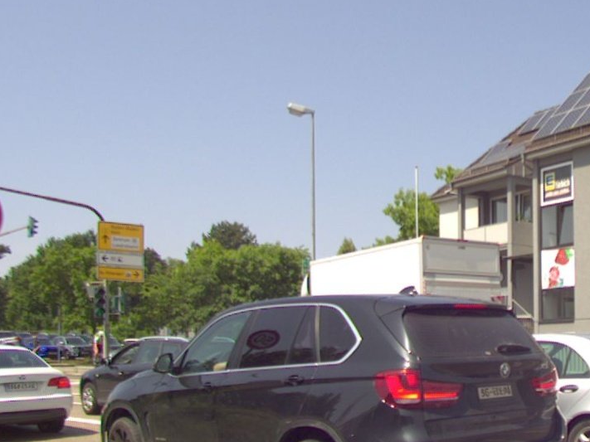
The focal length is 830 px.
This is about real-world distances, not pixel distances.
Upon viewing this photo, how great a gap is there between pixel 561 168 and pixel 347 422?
24.9 meters

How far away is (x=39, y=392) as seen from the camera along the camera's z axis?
497 inches

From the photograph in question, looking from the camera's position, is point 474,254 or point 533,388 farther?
point 474,254

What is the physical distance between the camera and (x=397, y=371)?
4.98 metres

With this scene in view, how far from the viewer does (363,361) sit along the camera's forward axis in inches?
208

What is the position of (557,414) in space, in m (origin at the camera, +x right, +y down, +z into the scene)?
(1.71, 1.22, 5.16)

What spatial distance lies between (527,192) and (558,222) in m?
3.83

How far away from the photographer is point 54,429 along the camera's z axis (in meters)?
13.3

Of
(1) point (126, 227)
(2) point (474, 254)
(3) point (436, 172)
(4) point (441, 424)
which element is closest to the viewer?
(4) point (441, 424)

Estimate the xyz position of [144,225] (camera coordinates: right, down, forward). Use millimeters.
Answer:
(-5747, 267, 34603)

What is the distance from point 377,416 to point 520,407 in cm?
93

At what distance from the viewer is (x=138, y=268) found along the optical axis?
34503mm

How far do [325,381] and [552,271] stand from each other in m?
24.6

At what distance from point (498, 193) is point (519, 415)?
100 ft

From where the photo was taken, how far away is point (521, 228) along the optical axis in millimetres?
31950

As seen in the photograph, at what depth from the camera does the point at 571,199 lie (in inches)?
1097

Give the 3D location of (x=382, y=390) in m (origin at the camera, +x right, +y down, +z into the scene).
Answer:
(0.53, 1.00, 4.98)

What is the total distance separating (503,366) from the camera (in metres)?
4.98

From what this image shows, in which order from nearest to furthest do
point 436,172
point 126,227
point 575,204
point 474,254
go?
point 474,254
point 575,204
point 126,227
point 436,172

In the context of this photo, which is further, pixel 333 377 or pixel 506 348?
pixel 333 377

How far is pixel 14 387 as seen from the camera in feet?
40.5

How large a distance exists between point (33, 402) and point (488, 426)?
29.9 ft

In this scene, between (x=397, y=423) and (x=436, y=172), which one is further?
(x=436, y=172)
